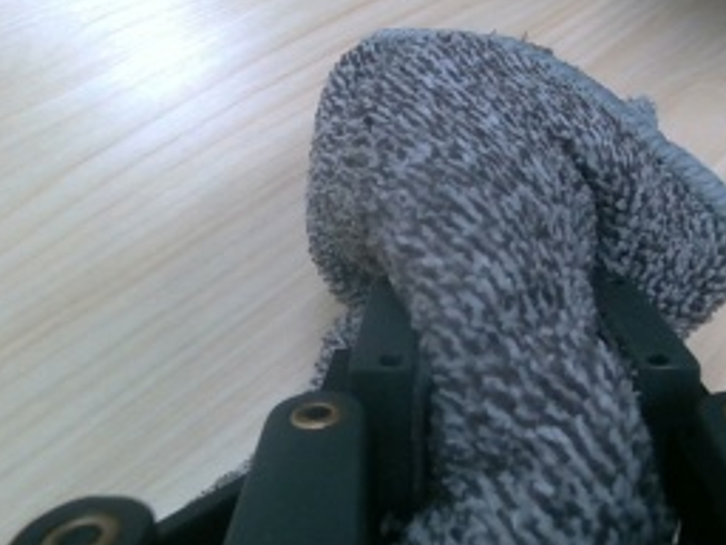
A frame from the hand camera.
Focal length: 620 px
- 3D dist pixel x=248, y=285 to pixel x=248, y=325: 1.2 cm.
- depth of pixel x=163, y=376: 16.0 cm.
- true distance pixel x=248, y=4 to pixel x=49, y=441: 16.8 cm.
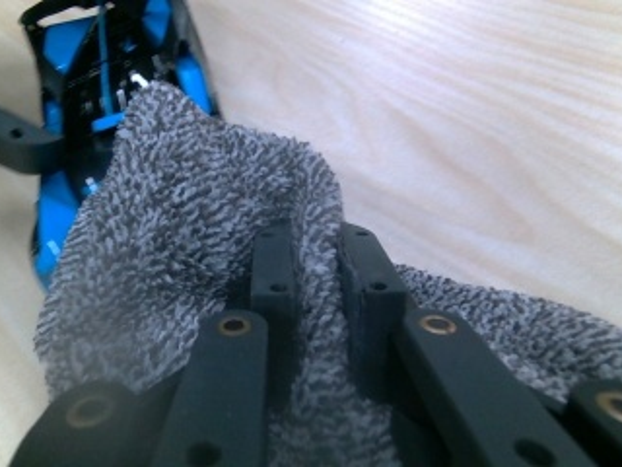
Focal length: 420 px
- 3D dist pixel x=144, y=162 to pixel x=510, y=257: 10.8 cm.
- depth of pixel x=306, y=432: 7.2 cm.
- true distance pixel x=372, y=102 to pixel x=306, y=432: 13.0 cm.
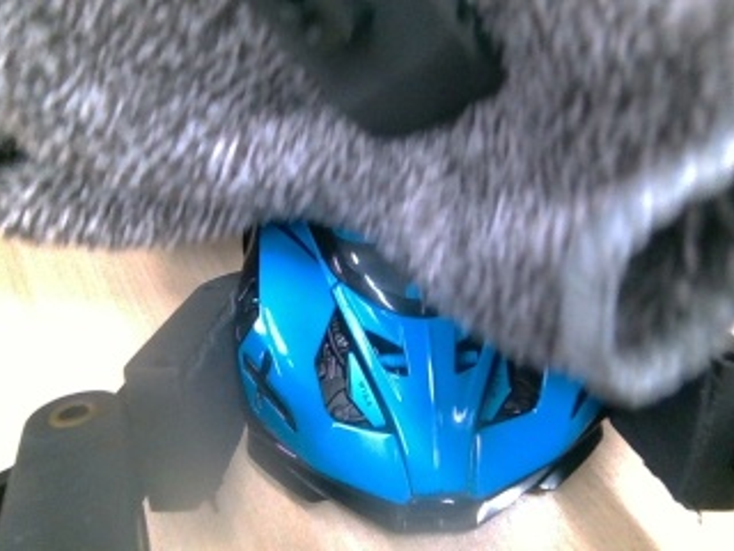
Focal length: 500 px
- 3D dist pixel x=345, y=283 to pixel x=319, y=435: 2.2 cm.
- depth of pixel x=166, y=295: 11.7 cm.
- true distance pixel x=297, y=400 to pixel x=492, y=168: 4.1 cm.
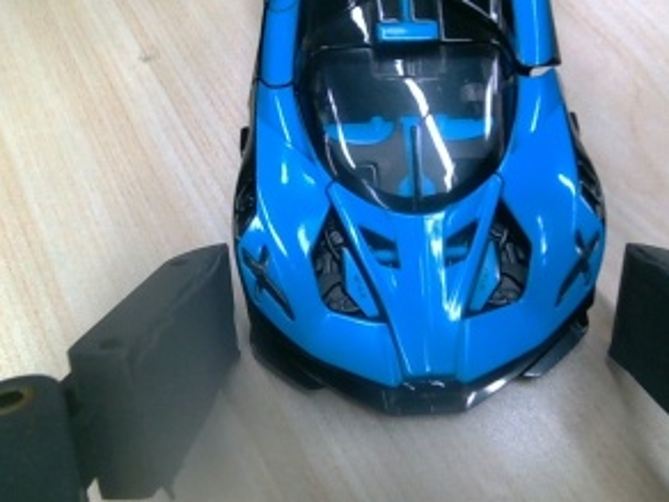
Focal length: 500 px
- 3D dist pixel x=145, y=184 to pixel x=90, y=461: 7.5 cm.
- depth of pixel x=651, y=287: 7.2 cm.
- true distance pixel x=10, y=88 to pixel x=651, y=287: 16.2 cm.
